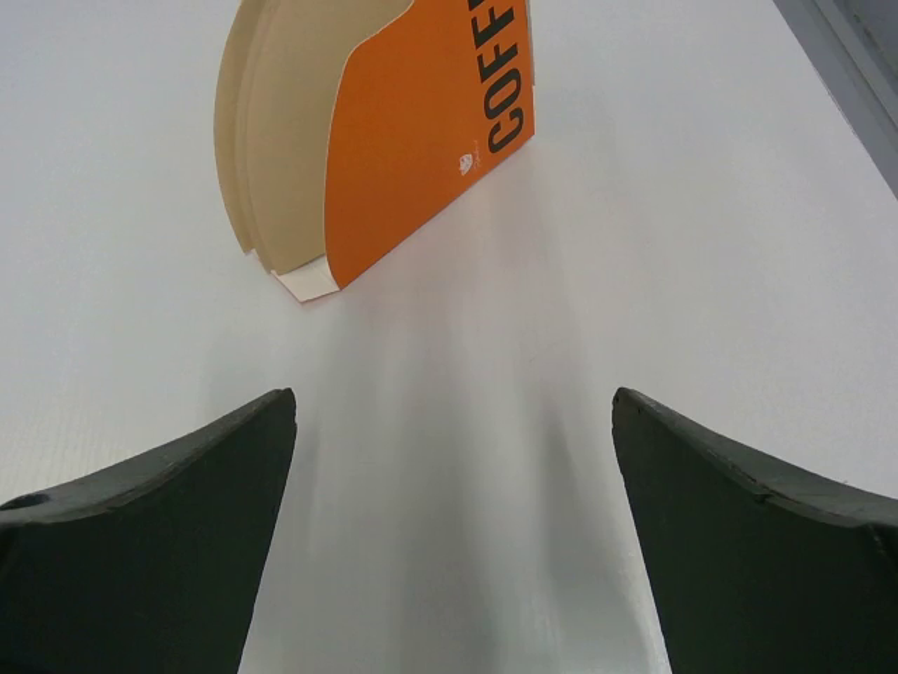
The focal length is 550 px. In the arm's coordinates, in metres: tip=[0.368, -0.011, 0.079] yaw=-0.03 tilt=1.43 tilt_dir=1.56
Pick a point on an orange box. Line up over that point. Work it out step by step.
Orange box: at (362, 111)
Spot straight below the gripper: (466, 472)
Gap right in the picture ≈ -0.030 m
Gap up in the picture ≈ 0.104 m
Picture right, in the arm's axes = (cos(yaw), sin(yaw)) = (cos(-0.03), sin(-0.03)) = (1.000, -0.030)
Picture up, in the arm's axes = (-sin(yaw), cos(yaw)) = (0.030, 1.000)
Move = gap right × picture right + gap up × picture up = -0.030 × (1.000, -0.030) + 0.104 × (0.030, 1.000) = (-0.027, 0.105) m
New position = tip + move = (0.368, -0.011) + (-0.027, 0.105) = (0.341, 0.094) m
Distance to move = √((-0.027)² + 0.105²) = 0.108 m
Lined up to begin with (within 0.02 m)? 0.108 ≥ 0.02, so no
